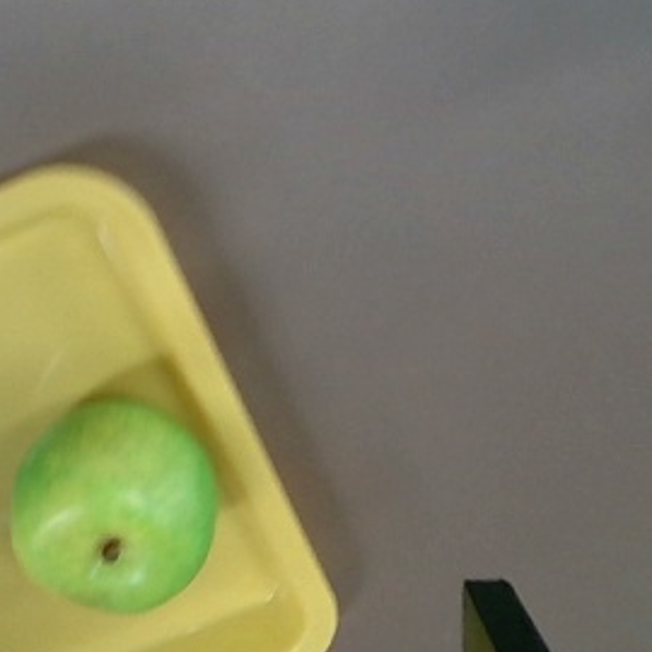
How much is the width of the apple? Roughly is fine. Reply in plain English.
=> About 0.08 m.
